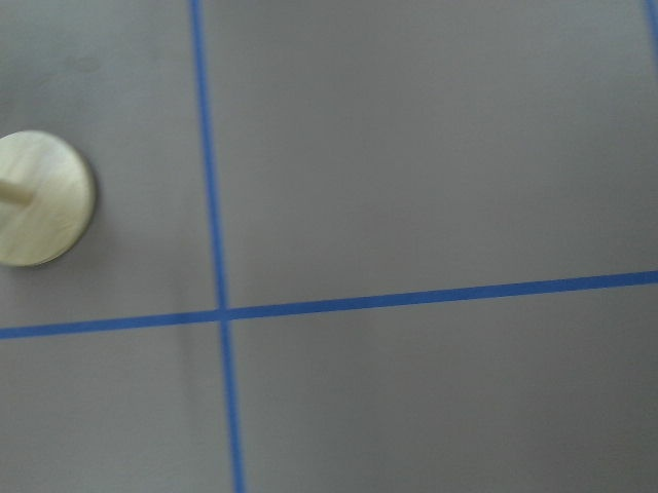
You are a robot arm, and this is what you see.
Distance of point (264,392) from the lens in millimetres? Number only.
410
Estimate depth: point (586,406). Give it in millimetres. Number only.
378
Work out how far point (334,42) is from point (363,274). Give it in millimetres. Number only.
211
